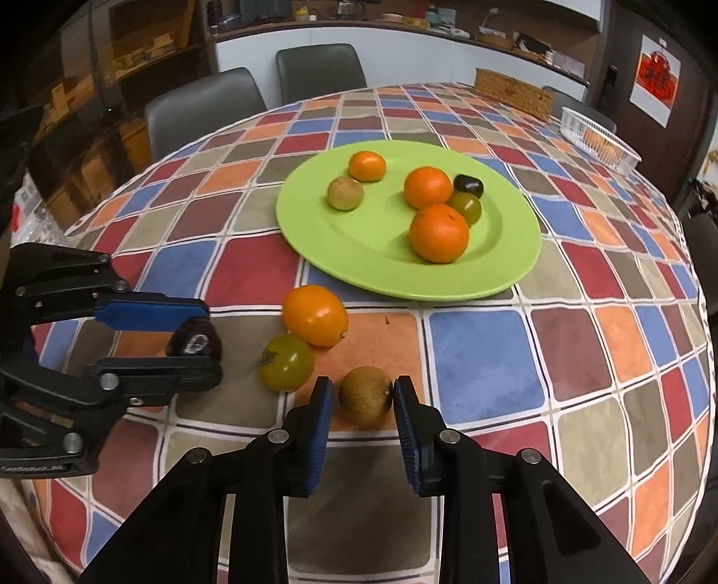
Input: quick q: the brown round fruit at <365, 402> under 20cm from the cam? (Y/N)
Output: Y
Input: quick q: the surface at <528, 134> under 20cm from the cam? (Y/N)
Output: N
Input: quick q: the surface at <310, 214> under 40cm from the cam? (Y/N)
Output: Y
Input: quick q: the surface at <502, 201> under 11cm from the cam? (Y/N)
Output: N
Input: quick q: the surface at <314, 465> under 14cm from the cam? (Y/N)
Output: Y
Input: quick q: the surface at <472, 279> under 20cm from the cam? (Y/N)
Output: Y
